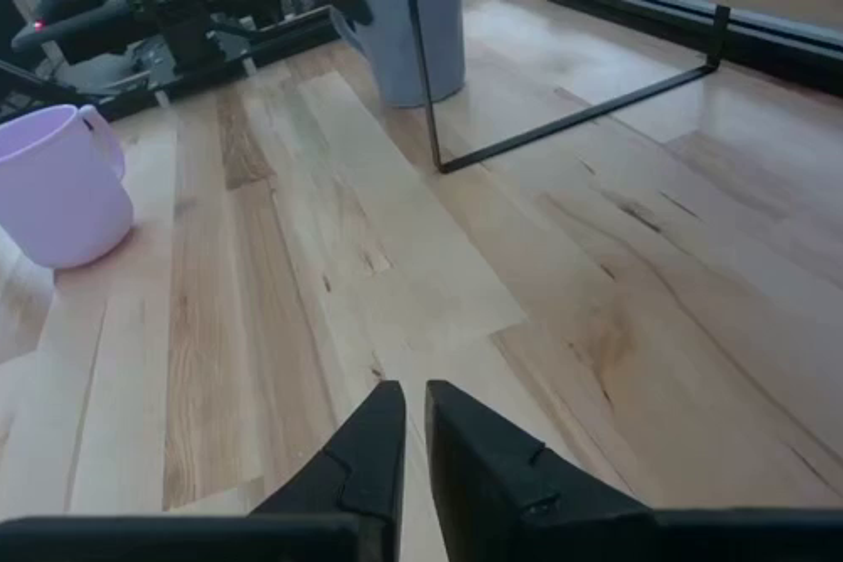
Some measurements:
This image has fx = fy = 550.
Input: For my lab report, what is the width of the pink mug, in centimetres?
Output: 10.3 centimeters.
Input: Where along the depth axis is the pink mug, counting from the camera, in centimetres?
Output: 34.2 centimeters.
